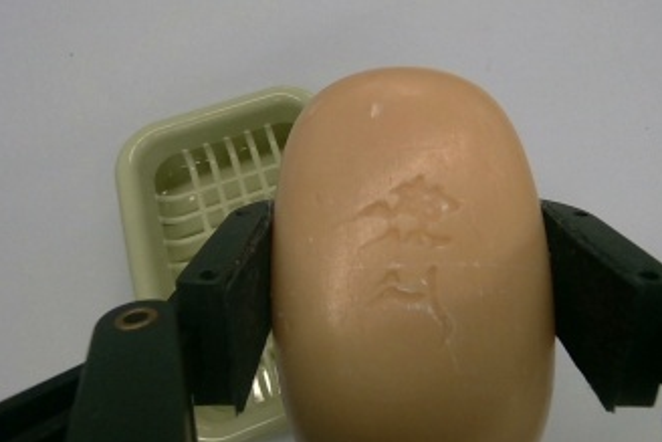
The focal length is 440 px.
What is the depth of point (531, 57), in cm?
22.5
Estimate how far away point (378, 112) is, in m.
0.084
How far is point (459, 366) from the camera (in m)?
0.072
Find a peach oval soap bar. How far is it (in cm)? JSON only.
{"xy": [414, 332], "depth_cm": 7.3}
